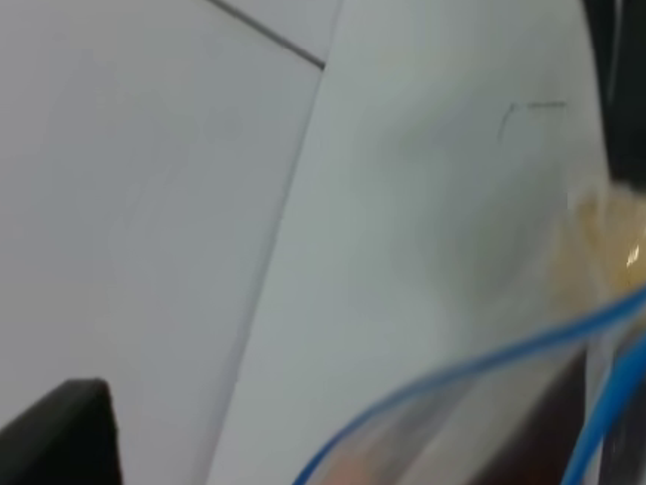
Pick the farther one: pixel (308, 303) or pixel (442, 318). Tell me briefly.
Looks like pixel (308, 303).
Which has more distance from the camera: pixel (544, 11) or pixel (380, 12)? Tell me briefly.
Pixel (380, 12) is deeper.
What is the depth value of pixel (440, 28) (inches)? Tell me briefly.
Maybe 20.3 inches.
